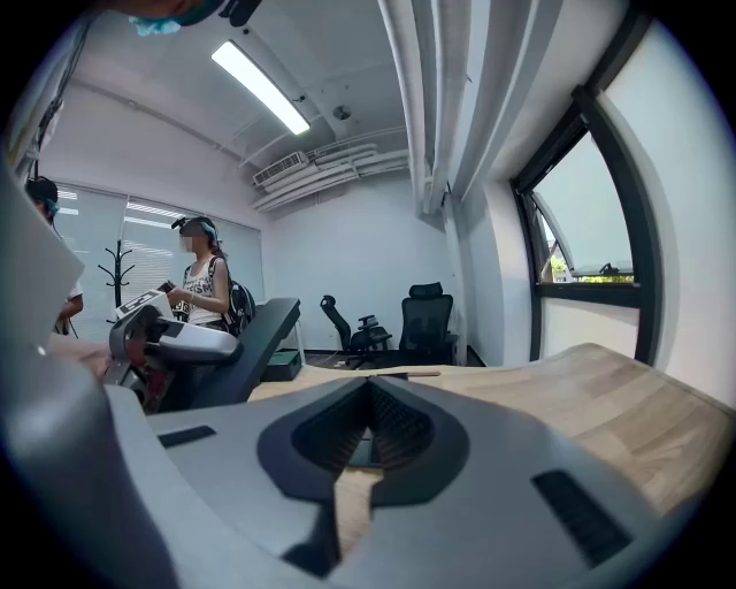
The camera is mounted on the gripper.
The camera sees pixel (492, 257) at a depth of 1.17m.
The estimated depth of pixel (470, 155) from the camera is 1.03m.
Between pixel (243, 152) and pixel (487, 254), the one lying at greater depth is pixel (243, 152).
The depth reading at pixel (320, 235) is 2.55m.
